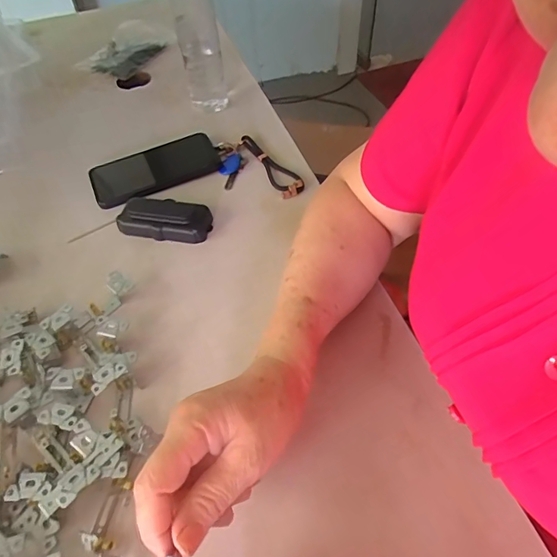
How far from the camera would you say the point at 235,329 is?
1.352ft

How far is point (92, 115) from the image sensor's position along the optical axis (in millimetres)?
651

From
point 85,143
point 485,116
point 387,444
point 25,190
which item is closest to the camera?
point 485,116

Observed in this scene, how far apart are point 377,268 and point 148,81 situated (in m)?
0.589

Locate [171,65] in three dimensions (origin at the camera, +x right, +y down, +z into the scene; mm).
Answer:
(-192, -380, 746)

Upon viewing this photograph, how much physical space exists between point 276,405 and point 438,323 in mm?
119

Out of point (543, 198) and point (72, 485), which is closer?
point (543, 198)

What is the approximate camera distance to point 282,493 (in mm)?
307

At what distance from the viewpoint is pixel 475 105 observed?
0.831 feet

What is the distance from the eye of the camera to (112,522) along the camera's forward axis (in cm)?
31.2

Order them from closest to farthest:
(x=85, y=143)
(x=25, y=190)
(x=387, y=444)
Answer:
(x=387, y=444)
(x=25, y=190)
(x=85, y=143)

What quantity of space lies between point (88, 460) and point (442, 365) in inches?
10.63

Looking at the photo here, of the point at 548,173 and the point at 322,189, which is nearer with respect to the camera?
the point at 548,173

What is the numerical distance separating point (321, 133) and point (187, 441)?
1.589 m

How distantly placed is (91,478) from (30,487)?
46 millimetres

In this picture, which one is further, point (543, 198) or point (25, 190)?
point (25, 190)

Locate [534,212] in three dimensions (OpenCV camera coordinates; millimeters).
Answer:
(140, -36, 228)

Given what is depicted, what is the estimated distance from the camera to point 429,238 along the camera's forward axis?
284 millimetres

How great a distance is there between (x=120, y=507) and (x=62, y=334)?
0.173m

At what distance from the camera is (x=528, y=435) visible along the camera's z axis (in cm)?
21.6

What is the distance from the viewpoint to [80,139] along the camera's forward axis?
59.8 centimetres

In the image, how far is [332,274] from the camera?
0.363m

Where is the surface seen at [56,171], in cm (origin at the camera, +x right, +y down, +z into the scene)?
(-28.7, -13.8, 54.0)
